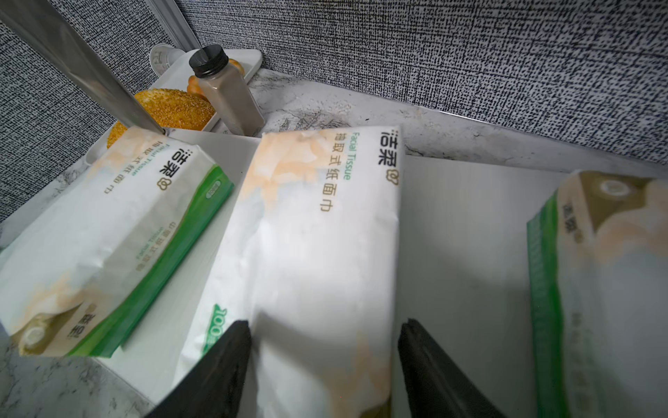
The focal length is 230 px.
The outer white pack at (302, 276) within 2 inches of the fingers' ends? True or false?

True.

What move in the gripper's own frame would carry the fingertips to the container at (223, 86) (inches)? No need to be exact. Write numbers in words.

Left five inches; up three inches; forward ten inches.

